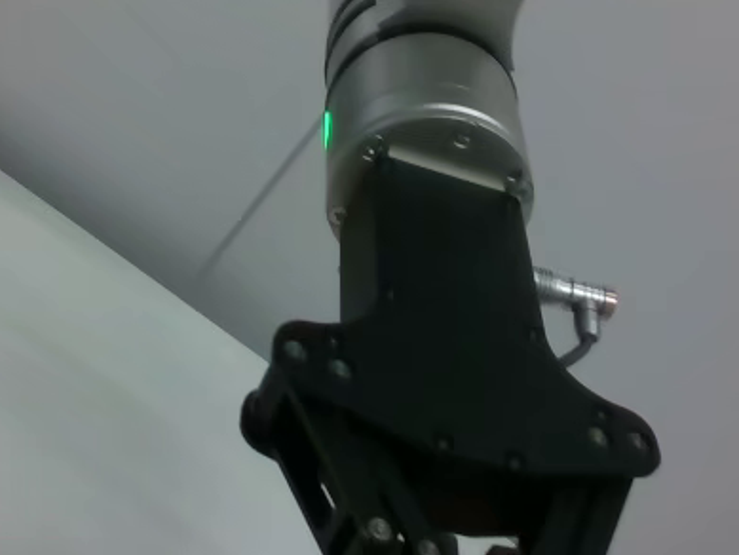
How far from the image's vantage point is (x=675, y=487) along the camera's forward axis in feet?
2.64

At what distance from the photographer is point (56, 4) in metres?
0.70

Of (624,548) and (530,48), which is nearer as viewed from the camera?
(530,48)

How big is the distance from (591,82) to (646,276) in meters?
0.13

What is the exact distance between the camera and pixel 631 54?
719 millimetres

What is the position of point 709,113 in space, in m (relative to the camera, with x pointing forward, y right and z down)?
(0.731, 0.211, -0.102)

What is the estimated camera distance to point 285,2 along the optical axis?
70.7cm

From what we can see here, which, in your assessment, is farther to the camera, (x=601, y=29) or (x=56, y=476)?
(x=601, y=29)

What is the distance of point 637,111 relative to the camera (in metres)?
0.73

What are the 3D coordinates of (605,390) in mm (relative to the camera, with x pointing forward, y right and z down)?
(786, 159, 76)

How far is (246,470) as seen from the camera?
59.4 cm

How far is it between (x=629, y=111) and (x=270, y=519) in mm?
347

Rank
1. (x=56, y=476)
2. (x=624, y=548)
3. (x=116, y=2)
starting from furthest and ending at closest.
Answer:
(x=624, y=548)
(x=116, y=2)
(x=56, y=476)

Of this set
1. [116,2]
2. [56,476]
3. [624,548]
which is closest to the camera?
[56,476]

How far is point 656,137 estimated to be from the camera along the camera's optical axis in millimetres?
735

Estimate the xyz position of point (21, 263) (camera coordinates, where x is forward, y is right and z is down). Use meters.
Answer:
(0.608, -0.186, -0.008)

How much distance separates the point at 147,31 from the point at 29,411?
0.30 metres

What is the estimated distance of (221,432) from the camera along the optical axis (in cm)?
61.1

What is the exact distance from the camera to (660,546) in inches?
32.20

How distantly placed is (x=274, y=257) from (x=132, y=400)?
8.51 inches

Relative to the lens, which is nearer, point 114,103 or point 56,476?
point 56,476

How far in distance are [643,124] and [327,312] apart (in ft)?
0.78

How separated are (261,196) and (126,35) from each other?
132 mm
